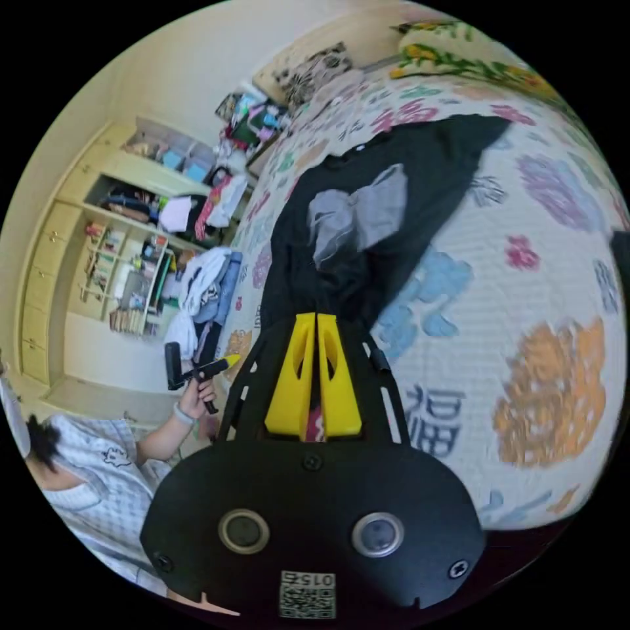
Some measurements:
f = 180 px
From the camera, how far is the pale grey sheer butterfly bow? Use a full sentence. From the viewpoint of this photo, the pale grey sheer butterfly bow is 254 millimeters away.
I'd like to know how much farther point (346, 242) is than point (450, 317) from where the camera is. Use a full sentence. Along the optical axis, point (346, 242) is offset behind point (450, 317) by 107 millimeters.
Depth estimate for point (393, 359), please. Use a full sentence. In camera coordinates, point (393, 359) has a depth of 184 millimeters.
